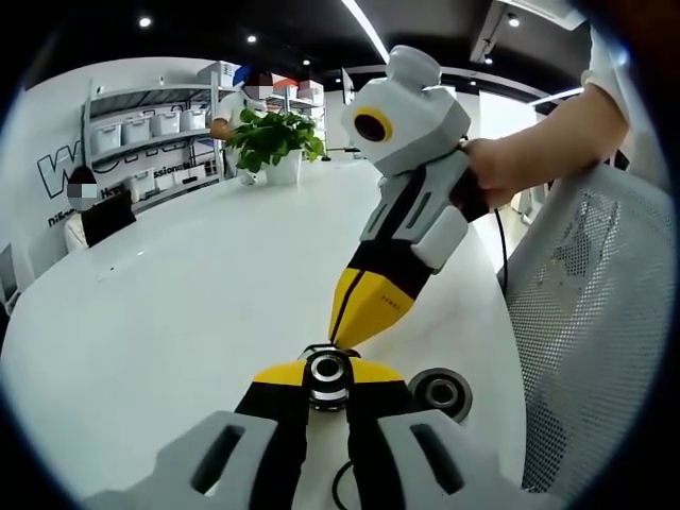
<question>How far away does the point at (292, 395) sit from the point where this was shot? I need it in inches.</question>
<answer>Approximately 2.8 in.</answer>
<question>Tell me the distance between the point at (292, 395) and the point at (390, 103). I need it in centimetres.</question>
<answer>That's roughly 15.3 cm.</answer>
